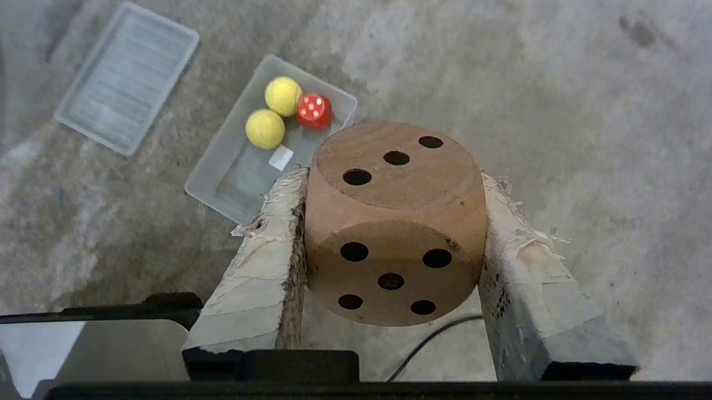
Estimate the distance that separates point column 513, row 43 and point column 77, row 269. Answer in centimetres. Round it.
92 centimeters
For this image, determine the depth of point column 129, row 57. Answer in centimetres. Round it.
70 centimeters
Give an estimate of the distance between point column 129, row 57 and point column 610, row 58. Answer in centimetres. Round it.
91 centimeters
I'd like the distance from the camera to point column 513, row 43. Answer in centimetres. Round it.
67 centimeters
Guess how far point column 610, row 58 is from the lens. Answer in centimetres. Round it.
65 centimeters
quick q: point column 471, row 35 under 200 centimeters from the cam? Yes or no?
yes
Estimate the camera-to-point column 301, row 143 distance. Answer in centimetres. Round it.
67 centimeters
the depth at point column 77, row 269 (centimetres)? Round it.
67 centimeters
